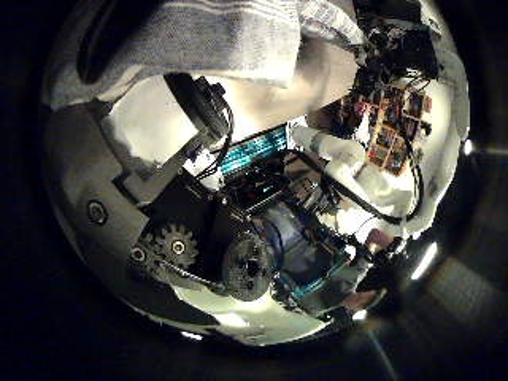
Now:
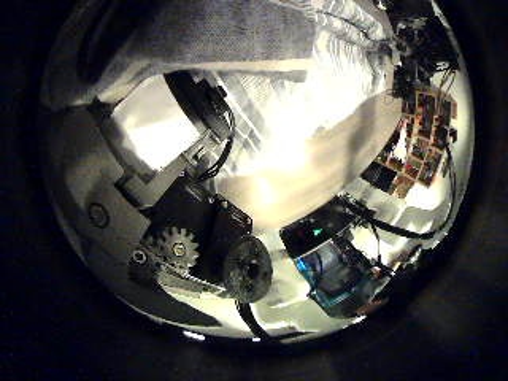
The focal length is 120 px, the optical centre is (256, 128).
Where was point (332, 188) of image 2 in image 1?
[266, 109]
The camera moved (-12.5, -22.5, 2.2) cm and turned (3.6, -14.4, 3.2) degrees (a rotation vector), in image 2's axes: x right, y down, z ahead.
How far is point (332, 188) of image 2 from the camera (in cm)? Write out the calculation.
Same point in image 1: (266, 109)
Lens distortion: too large to triangulate
Estimated depth ≈ 31.0 cm
